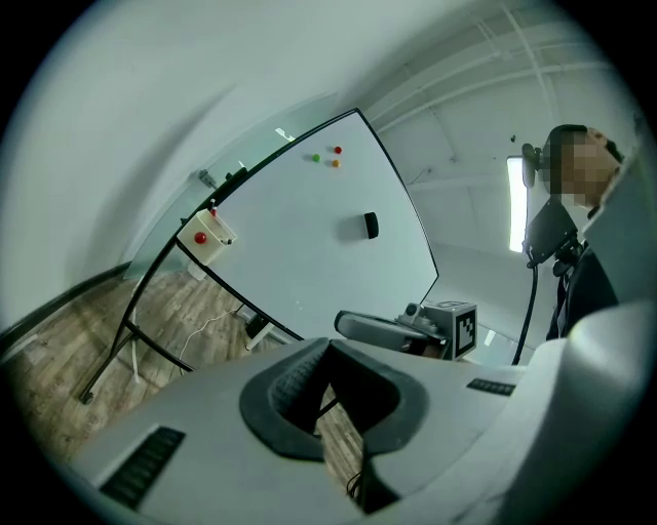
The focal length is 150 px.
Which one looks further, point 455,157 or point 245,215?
point 455,157

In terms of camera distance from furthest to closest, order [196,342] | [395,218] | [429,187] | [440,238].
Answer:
[440,238] → [429,187] → [196,342] → [395,218]

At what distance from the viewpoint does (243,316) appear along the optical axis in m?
1.68

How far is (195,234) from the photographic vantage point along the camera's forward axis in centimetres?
32.4

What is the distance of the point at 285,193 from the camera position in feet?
1.63

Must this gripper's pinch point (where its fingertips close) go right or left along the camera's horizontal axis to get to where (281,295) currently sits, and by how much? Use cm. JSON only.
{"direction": "left", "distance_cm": 17.4}

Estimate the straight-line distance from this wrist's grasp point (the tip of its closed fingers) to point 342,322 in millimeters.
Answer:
43

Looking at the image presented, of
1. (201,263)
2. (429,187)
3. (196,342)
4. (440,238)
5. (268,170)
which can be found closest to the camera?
(201,263)

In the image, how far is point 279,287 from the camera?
55.2cm

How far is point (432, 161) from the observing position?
2158 mm

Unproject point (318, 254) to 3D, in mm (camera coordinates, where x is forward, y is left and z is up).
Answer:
(591, 28, 25)

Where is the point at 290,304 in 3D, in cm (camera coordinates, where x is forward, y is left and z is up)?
(58.1, 14.0, -16.6)

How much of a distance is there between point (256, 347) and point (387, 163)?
2.01 meters

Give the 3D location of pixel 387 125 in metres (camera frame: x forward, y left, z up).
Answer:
(2.236, -1.152, 2.556)

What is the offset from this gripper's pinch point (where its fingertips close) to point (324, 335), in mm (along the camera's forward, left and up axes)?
(573, 13, -296)

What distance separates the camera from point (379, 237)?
0.70m

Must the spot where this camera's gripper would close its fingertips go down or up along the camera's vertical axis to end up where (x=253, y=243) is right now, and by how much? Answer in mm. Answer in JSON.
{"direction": "up", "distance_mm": 113}

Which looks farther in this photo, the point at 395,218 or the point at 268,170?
the point at 395,218

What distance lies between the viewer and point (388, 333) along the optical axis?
0.14 meters

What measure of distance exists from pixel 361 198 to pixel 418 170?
9.493ft

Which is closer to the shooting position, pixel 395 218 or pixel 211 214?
pixel 211 214

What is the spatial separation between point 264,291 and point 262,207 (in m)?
0.29

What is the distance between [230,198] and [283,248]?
24.4 cm

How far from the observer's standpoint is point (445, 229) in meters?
2.83

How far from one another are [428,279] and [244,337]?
1.85m

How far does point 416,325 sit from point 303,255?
0.46 metres

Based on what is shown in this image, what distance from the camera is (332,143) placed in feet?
1.71
